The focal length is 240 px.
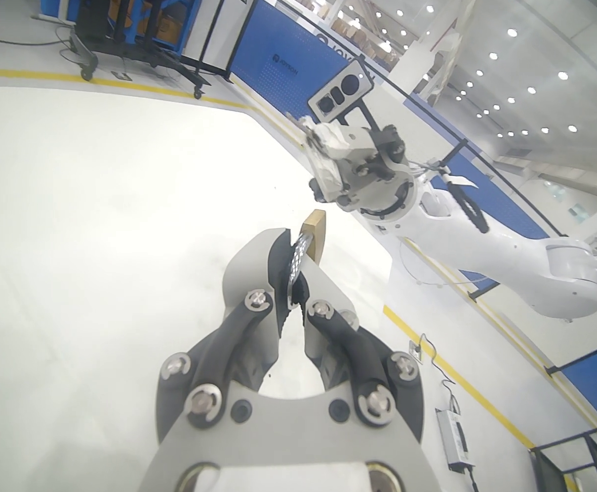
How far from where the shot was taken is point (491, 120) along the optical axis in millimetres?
5229

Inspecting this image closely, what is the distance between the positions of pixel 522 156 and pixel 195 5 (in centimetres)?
684.4

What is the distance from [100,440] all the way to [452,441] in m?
1.55

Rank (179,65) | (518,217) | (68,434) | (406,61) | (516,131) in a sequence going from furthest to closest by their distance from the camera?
(516,131) → (406,61) → (518,217) → (179,65) → (68,434)

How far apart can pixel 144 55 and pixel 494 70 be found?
5.78 m

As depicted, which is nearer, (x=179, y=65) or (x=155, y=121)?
(x=155, y=121)

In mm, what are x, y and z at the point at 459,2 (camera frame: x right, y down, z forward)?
(2640, -3992, 3493)

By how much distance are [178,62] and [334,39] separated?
5.387ft

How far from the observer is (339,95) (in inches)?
9.62

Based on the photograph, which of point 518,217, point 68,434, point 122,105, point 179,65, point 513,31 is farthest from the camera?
point 513,31

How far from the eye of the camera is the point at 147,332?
193 mm

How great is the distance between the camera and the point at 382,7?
4.37 metres

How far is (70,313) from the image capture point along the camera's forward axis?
169 mm

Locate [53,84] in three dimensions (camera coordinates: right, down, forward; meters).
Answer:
(-1.473, -0.973, 1.262)

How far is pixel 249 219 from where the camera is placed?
0.38 m

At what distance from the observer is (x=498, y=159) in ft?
17.98

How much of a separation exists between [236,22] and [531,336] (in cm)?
529.6

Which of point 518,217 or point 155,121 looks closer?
point 155,121

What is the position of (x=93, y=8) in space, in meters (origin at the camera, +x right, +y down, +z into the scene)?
(-1.489, -1.725, 1.485)

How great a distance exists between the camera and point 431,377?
1435mm

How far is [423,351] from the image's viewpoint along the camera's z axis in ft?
5.27

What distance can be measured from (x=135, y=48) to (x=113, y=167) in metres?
2.38

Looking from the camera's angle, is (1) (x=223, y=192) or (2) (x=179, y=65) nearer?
(1) (x=223, y=192)
